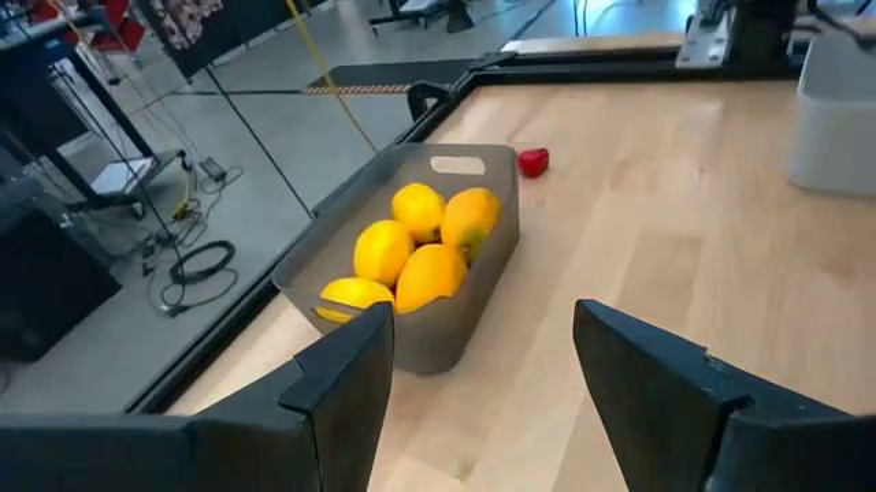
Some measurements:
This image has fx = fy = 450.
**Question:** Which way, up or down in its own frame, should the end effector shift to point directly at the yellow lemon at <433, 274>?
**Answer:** Down

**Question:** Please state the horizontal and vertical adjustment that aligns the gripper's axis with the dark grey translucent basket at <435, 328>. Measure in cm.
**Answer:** Left by 1.4cm / down by 9.0cm

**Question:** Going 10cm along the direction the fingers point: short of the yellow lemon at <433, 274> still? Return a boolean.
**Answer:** True

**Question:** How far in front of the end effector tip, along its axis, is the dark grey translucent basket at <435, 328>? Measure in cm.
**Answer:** Roughly 15.6cm

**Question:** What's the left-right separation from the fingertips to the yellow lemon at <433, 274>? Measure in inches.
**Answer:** Left by 0.7in

